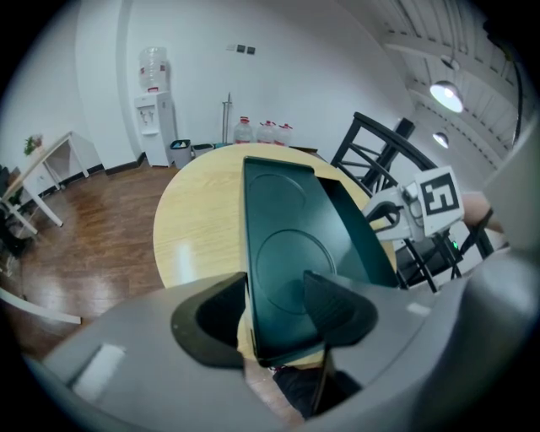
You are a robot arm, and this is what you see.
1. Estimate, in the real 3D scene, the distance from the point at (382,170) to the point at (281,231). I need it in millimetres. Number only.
877
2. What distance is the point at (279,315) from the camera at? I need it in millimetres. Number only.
82
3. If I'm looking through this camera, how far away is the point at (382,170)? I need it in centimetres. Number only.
60.5
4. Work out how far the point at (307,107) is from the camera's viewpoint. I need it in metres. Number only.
1.529
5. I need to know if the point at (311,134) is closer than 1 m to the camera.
No.
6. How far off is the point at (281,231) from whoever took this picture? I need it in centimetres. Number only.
13.9
